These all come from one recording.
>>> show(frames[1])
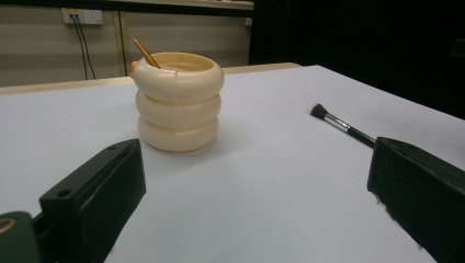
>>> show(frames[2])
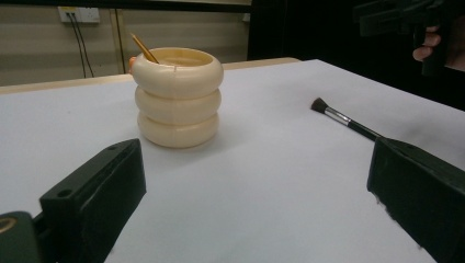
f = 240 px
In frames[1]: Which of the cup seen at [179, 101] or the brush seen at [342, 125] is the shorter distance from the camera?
cup
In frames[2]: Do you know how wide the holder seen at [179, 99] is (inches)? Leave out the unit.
3.7
